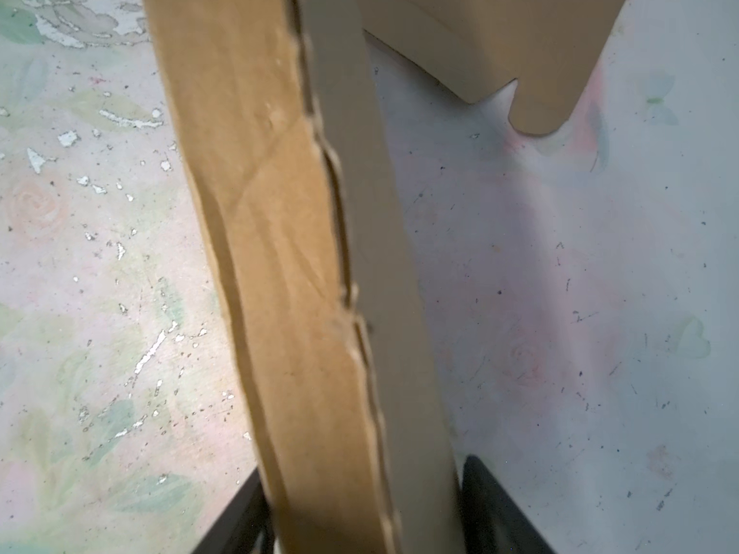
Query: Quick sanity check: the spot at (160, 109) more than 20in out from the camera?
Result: no
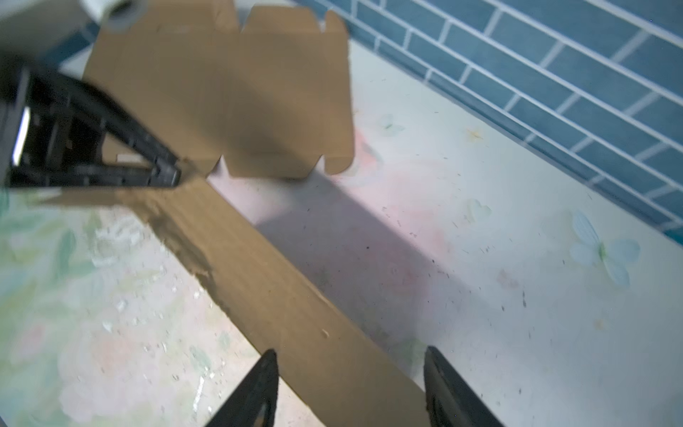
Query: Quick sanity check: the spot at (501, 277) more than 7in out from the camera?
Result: yes
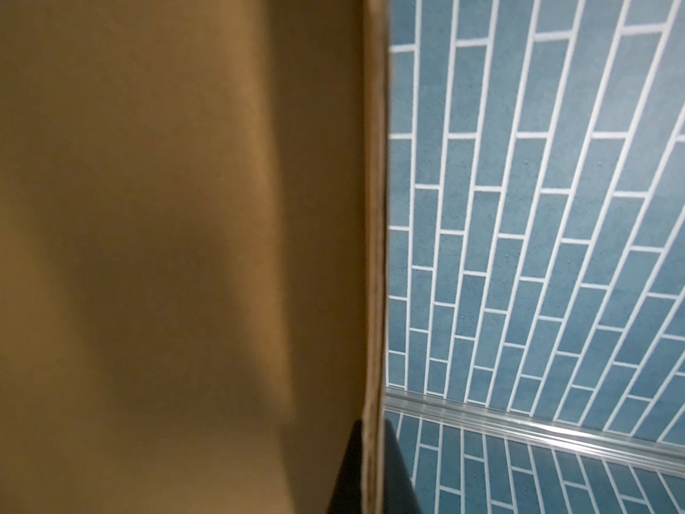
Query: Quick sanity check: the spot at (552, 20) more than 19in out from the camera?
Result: no
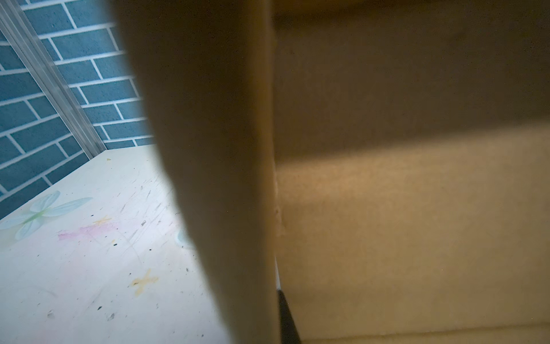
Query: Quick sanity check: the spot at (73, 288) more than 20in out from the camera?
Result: no
